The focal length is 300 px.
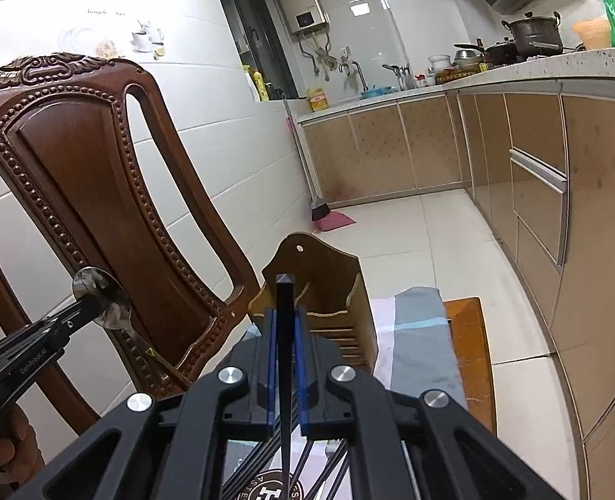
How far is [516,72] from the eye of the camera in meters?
0.570

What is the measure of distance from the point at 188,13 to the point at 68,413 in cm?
158.4

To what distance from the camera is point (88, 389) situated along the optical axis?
0.561 metres

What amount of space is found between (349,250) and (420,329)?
132.6 centimetres

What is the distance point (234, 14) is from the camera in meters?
1.704

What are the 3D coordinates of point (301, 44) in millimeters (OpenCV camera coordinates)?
(-26, -1873, 2286)

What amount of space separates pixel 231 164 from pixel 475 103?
1204 millimetres

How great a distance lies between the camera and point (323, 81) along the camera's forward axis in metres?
2.427

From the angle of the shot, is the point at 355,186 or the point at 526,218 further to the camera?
the point at 355,186

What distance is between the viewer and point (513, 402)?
0.601 meters

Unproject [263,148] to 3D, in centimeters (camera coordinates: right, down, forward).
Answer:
(-24.2, -56.6, 159.3)

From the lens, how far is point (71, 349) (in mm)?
546

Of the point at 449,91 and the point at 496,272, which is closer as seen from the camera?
the point at 496,272

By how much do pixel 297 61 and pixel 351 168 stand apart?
118.2cm

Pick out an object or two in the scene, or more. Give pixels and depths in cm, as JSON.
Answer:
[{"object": "black chopstick", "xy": [284, 328], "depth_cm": 10.7}, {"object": "round logo coaster", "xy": [267, 494], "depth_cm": 25.3}]

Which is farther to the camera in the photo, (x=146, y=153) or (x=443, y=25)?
(x=443, y=25)

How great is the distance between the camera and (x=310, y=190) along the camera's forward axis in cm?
213.1

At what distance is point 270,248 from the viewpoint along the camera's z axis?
1.541m
